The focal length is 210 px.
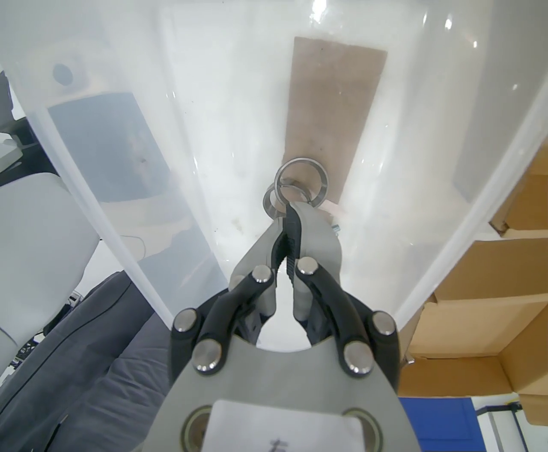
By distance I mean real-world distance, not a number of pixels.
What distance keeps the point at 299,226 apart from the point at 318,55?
0.117 metres

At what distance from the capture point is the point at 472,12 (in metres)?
0.105

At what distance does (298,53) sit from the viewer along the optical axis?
134 millimetres

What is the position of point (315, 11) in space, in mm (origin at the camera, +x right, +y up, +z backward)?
(22, 127, -119)

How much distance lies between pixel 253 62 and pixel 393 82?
9.8 cm

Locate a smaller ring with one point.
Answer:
[270, 204]

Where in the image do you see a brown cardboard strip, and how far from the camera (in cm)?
(331, 107), 15.1 cm

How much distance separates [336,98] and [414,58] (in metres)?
0.053

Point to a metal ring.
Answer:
[302, 182]

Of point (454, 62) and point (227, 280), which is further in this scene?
point (227, 280)

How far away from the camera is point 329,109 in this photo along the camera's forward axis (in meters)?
0.153

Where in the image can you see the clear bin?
(107, 206)

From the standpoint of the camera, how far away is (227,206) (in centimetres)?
22.5

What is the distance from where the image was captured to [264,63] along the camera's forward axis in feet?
0.461

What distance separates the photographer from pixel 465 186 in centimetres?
17.0

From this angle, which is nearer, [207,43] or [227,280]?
[207,43]

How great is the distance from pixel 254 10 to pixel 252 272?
160 millimetres

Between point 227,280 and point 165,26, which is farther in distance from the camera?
point 227,280

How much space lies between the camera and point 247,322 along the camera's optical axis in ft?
0.259

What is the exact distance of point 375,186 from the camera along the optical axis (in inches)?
7.30

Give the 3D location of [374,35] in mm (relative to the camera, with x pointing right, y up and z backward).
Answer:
(60, 114, -123)
